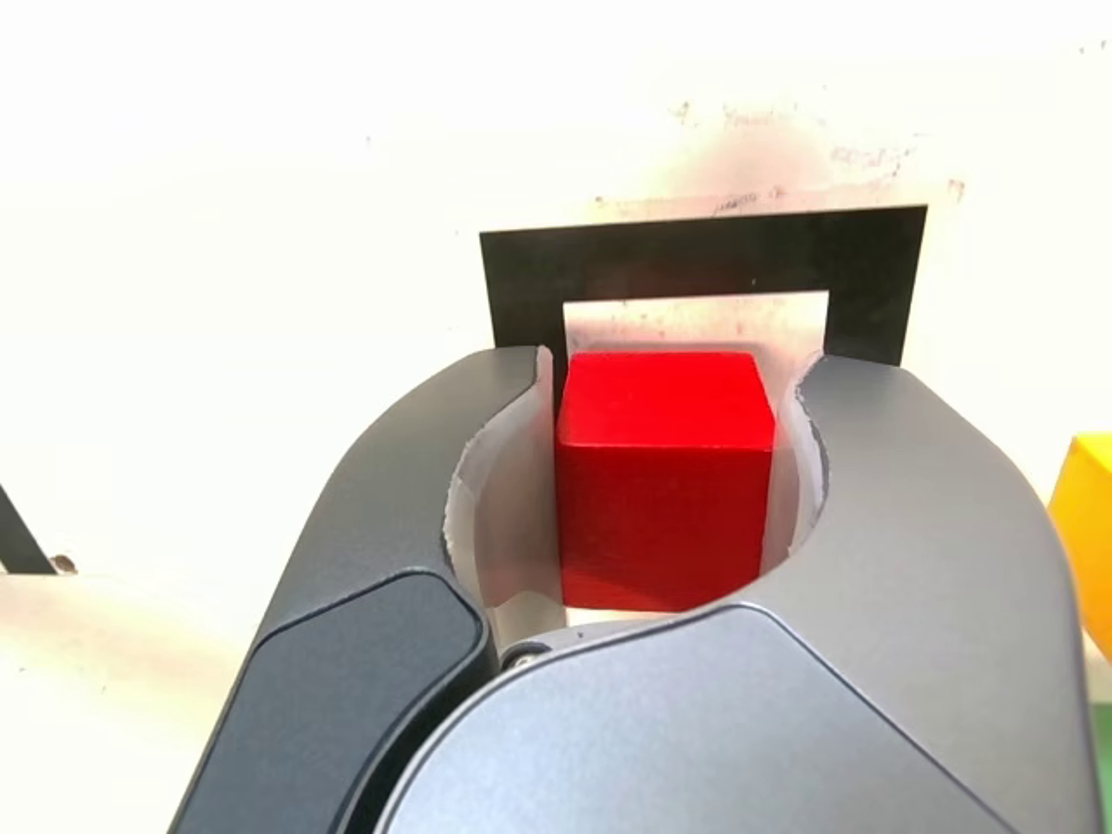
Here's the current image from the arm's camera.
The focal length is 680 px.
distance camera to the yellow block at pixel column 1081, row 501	16.3 cm
